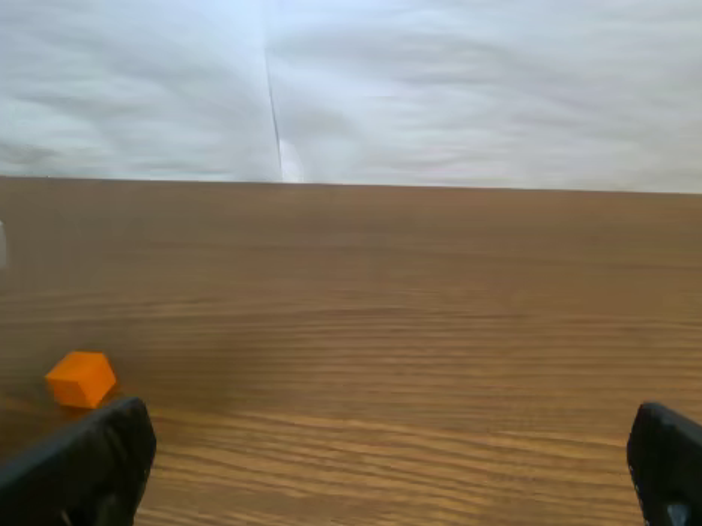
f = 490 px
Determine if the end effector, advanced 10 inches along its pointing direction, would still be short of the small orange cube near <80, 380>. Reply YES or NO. NO
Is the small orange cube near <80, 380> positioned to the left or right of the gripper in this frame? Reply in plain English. Horizontally, the small orange cube near <80, 380> is offset from the gripper to the left.
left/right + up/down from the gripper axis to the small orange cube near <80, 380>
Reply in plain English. The sideways and vertical offset from the gripper's axis to the small orange cube near <80, 380> is 8.1 inches to the left and 5.5 inches down.
